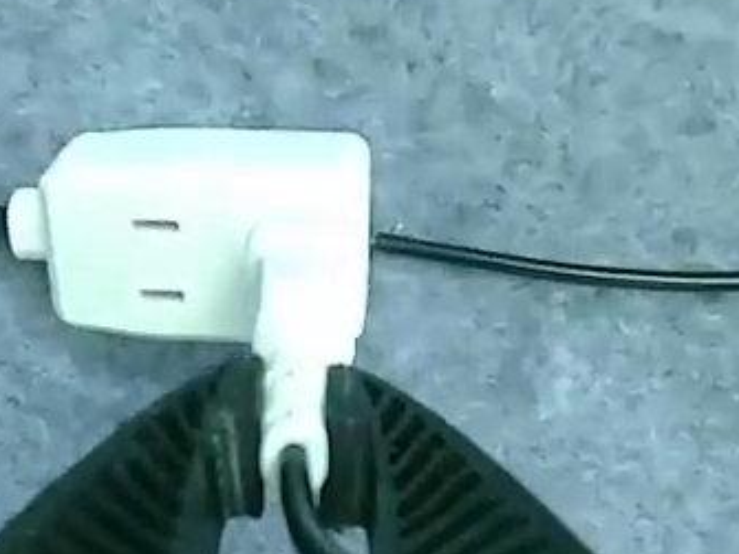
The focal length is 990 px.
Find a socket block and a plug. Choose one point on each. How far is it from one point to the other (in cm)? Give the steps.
Socket block: at (186, 226), depth ≈ 14.4 cm
Plug: at (303, 314), depth ≈ 13.2 cm
Offset in the image plane ≈ 2.1 cm
Depth offset = 14.4 - 13.2 = 1.2 cm
Total distance = √(offset in the image plane² + depth offset²) = √(2.1² + 1.2²) = 2.4 cm
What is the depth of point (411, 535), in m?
0.099
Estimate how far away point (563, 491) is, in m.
0.184
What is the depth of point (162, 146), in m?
0.147
